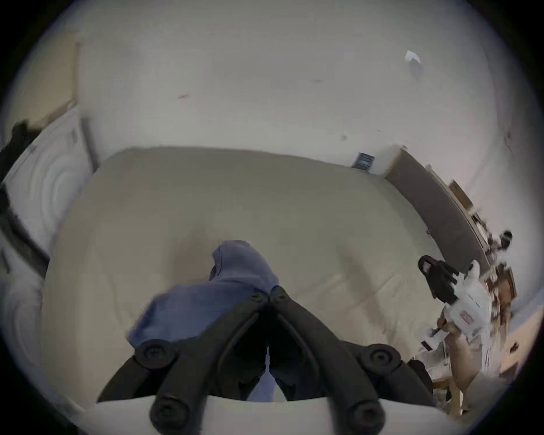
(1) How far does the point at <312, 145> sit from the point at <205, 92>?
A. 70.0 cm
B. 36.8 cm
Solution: A
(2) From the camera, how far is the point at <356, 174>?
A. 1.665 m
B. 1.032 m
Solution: B
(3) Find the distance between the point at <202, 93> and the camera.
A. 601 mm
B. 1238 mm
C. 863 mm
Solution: A
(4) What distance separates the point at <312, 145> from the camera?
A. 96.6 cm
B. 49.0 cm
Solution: A
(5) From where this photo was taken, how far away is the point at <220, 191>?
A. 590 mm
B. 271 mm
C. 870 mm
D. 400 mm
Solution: A
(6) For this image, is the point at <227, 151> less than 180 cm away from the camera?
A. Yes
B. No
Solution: A
